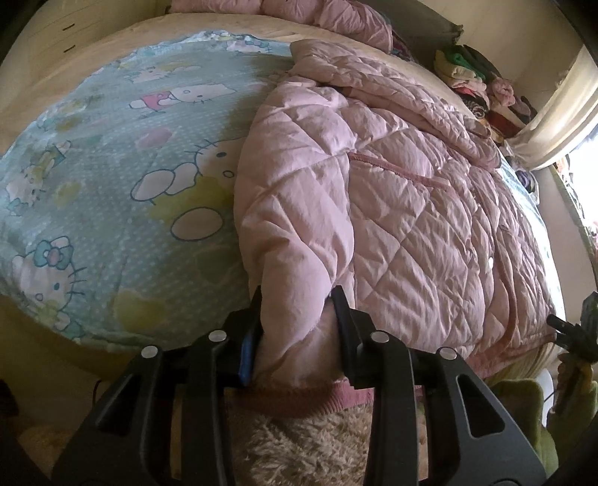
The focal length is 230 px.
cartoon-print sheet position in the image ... (x=112, y=187)
